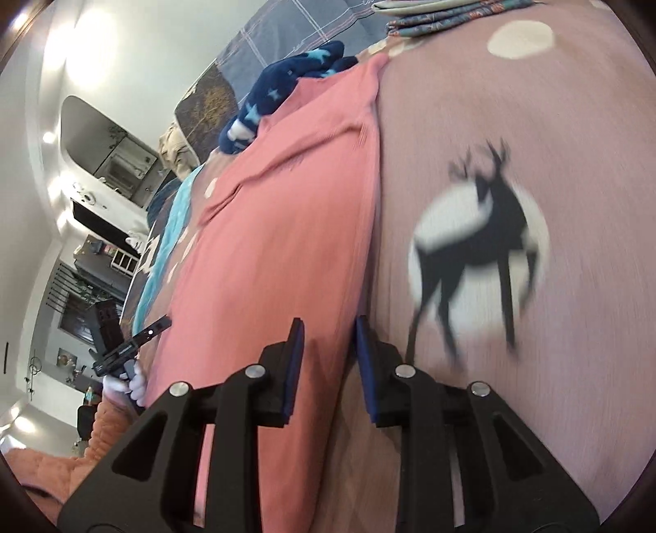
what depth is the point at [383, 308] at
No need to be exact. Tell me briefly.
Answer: The point at [383, 308] has a depth from the camera of 4in.
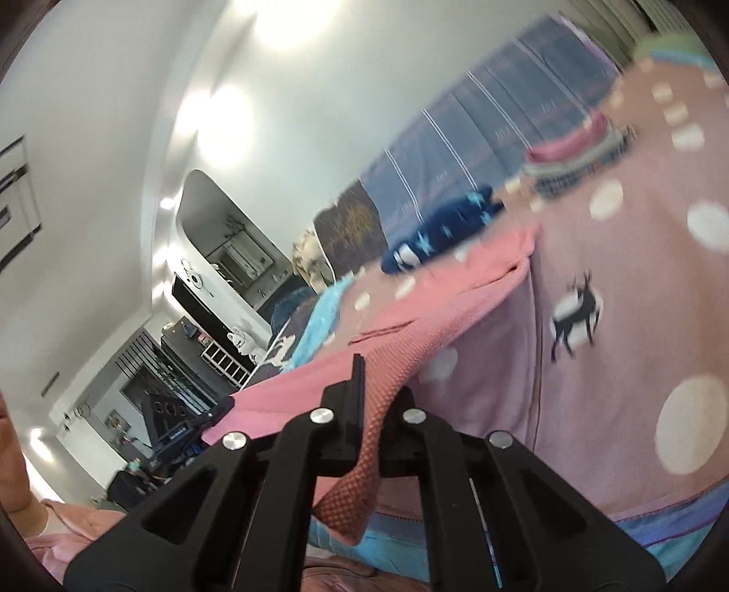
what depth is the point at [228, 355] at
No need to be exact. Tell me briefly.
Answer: The point at [228, 355] has a depth from the camera of 164in.
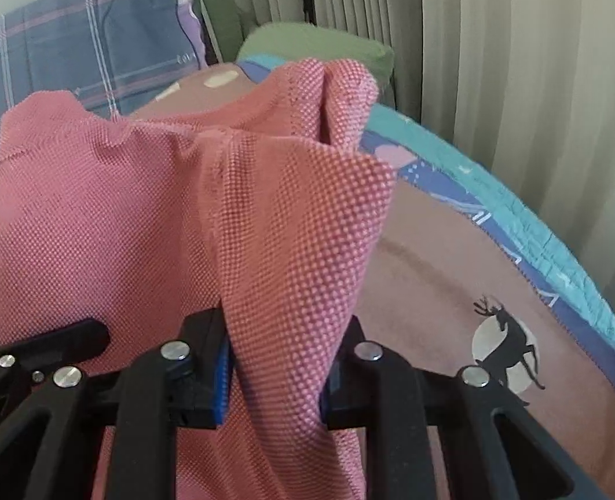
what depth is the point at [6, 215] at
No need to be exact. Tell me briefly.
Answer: The point at [6, 215] has a depth from the camera of 4in.
